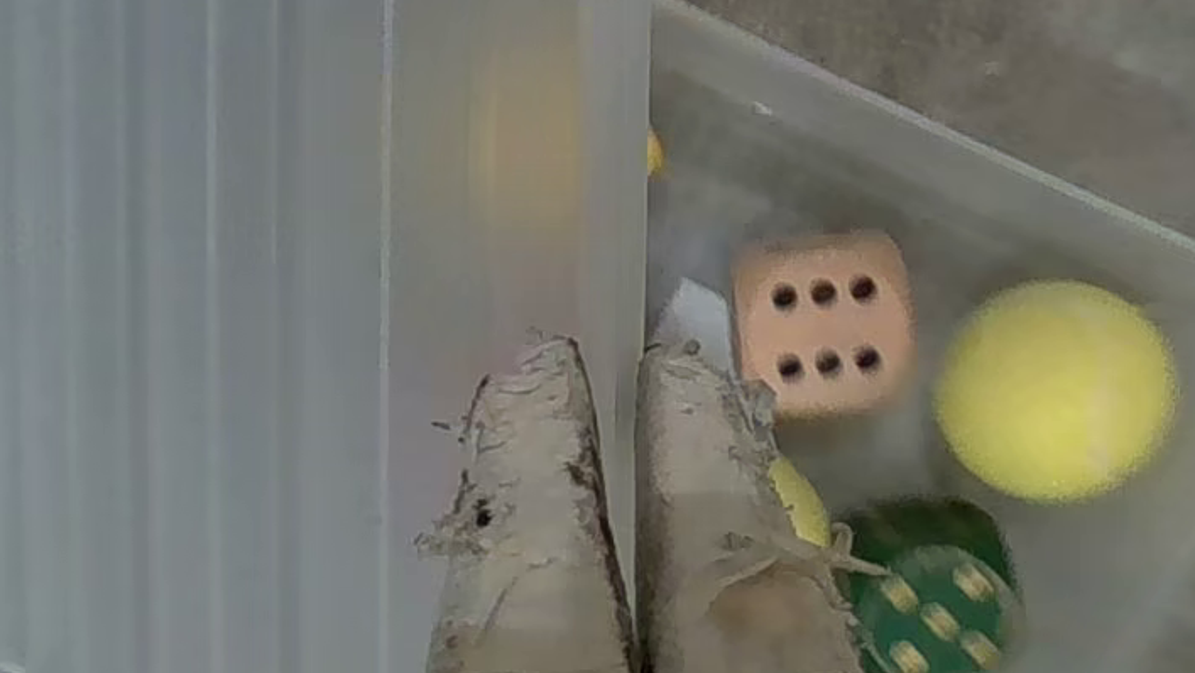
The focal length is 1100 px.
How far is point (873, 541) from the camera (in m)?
0.355
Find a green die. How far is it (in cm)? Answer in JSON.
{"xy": [933, 594], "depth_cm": 34.1}
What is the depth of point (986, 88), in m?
0.358
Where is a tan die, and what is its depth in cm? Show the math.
Location: (825, 327)
Edges: (815, 236), (832, 416)
Size in the image = sqrt((832 - 815)^2 + (416 - 236)^2) = 181 px
Real size ≈ 5.5 cm
Depth = focal length * real size / size in the image = 1100 * 5.5 / 181 = 33.4 cm
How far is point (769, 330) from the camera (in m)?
0.328
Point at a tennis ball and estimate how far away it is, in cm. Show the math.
Location: (1053, 389)
Edges: (949, 353), (1168, 433)
Size in the image = sqrt((1168 - 949)^2 + (433 - 353)^2) = 233 px
Real size ≈ 6.8 cm
Depth = focal length * real size / size in the image = 1100 * 6.8 / 233 = 32.1 cm
